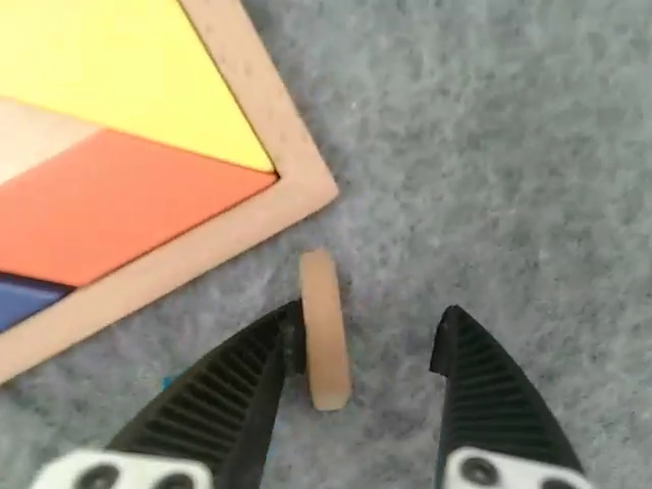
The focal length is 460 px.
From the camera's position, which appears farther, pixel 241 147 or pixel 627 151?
pixel 627 151

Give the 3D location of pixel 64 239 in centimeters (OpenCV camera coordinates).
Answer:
(-5.6, -0.1, 9.5)

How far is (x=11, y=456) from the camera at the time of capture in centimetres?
12.0

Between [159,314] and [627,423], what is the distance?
0.153 metres

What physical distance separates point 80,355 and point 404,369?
85 mm

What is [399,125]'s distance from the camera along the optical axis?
0.360 ft

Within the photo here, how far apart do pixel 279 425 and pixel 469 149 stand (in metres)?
0.091

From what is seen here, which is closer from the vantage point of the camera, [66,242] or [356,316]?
[66,242]

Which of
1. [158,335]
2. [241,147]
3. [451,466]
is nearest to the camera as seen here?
[451,466]

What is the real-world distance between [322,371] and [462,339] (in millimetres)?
34

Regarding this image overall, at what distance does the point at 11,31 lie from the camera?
0.081 metres

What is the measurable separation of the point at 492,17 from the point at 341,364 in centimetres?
8.8

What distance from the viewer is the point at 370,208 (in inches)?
4.52

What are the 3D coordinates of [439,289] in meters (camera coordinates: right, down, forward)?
(0.028, 0.012, 0.126)

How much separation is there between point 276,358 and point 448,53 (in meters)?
0.081

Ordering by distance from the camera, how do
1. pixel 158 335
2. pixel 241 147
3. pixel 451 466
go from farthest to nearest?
1. pixel 158 335
2. pixel 241 147
3. pixel 451 466

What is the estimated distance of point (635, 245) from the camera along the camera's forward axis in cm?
13.2

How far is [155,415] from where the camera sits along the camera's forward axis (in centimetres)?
8.4

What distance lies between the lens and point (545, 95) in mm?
114

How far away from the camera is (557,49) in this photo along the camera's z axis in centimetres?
11.1

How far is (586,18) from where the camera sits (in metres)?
0.110

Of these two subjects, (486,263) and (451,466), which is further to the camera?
(486,263)

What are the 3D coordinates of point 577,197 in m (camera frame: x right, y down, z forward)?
(0.065, -0.013, 0.124)
